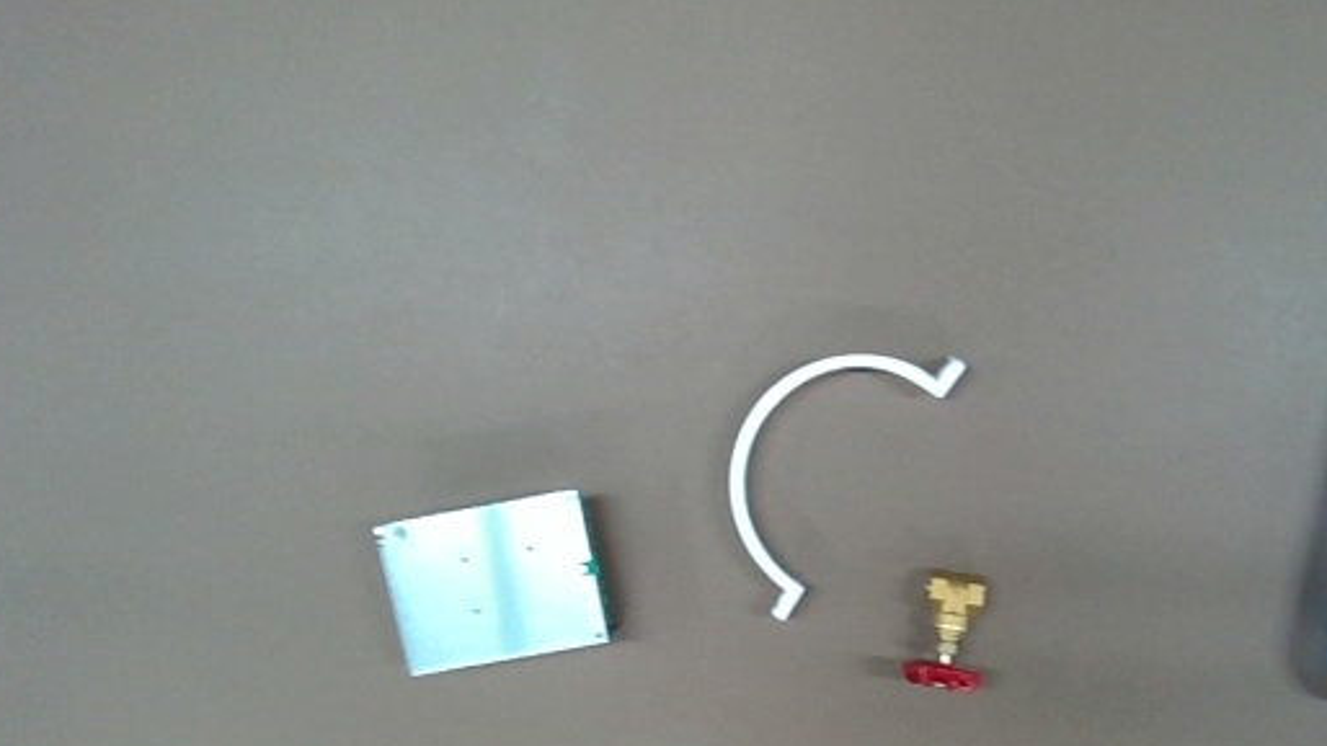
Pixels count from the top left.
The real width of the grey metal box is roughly 5.2 inches.
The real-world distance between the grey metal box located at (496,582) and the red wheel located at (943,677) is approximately 11.3 inches.
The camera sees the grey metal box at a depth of 24.7 inches.
